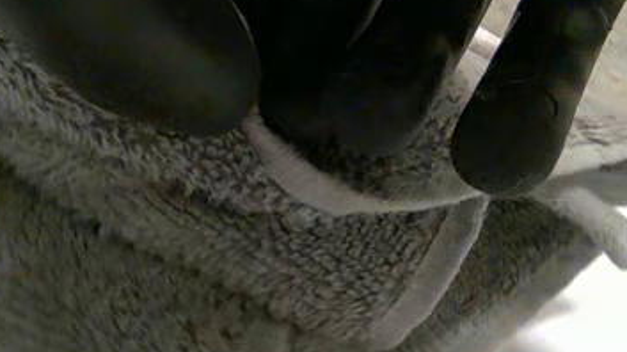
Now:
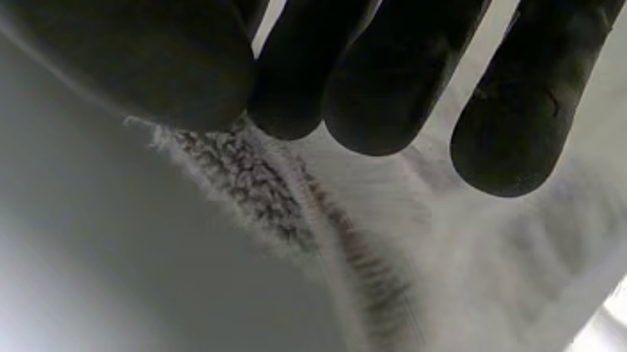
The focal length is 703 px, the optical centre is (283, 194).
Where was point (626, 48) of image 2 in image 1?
out of view
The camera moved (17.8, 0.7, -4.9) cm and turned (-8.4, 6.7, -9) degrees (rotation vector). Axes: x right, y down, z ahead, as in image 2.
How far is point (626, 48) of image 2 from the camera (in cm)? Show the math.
Match in image 1: out of view, so can't triangulate
Estimated depth: about 57.8 cm
